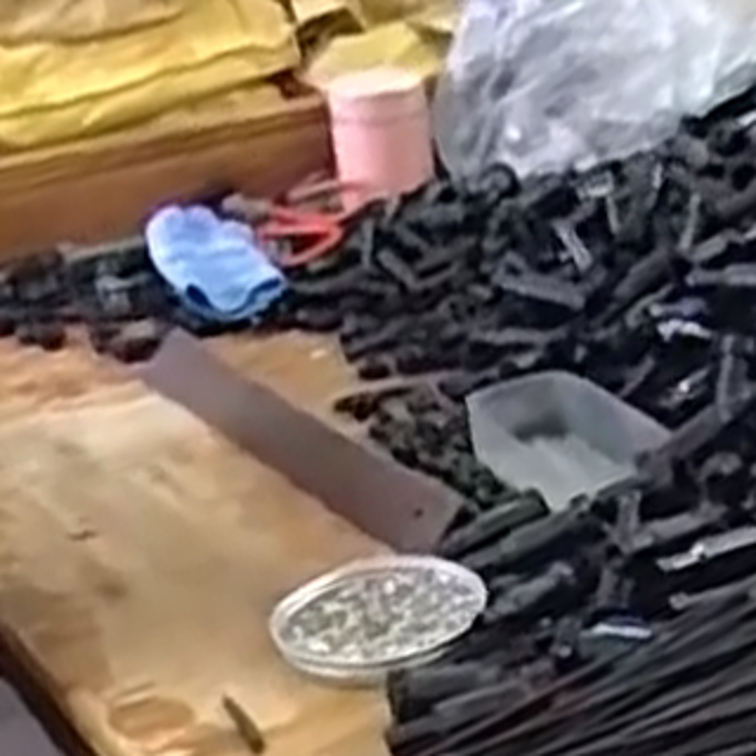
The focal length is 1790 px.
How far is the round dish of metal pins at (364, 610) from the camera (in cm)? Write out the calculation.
Opposite edges: (283, 658), (477, 574)
True span ≈ 9.2 cm
Span in the image = √((477 − 283)² + (658 − 574)²) = 211 px
Distance from the camera = focal length × true span / span in the image = 1790 × 9.2 / 211 = 78.0 cm
